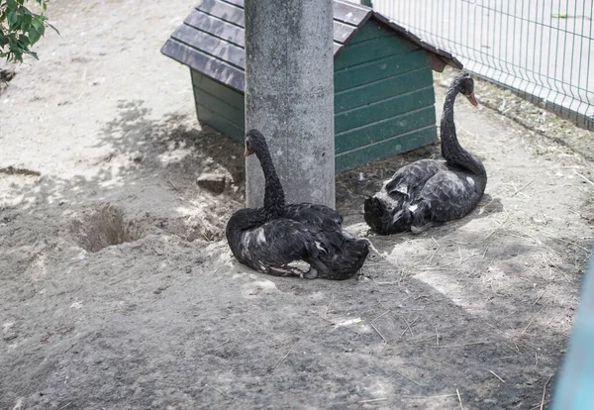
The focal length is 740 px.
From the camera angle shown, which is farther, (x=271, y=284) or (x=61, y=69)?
(x=61, y=69)

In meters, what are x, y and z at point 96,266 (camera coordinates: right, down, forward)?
(-1.59, 0.49, 5.88)

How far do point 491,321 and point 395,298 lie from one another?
676 millimetres

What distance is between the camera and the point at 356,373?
4.08m

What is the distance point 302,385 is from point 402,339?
0.77 m

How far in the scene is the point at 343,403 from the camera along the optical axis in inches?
151

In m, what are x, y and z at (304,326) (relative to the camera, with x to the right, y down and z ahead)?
(0.05, 0.76, 4.63)

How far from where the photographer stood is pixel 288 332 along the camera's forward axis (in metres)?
4.57

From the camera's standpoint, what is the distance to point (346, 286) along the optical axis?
5227 millimetres

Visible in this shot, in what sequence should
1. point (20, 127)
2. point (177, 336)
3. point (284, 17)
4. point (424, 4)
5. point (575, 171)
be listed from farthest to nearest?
point (424, 4), point (20, 127), point (575, 171), point (284, 17), point (177, 336)

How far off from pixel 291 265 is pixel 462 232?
1.56 meters

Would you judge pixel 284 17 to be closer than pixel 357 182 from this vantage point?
Yes

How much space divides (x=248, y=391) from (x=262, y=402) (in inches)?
5.3

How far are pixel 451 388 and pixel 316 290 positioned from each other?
147cm

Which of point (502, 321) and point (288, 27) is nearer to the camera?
point (502, 321)

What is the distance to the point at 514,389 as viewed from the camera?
12.7 ft

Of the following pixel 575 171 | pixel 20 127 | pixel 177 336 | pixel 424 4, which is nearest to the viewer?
pixel 177 336

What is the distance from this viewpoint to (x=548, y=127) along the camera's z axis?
8391mm

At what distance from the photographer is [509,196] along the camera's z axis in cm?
680

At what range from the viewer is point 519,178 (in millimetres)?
7242

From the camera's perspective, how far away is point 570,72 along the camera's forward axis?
335 inches

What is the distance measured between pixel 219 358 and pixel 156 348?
0.41 meters

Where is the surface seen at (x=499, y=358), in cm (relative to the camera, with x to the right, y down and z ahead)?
(114, 87, 418)
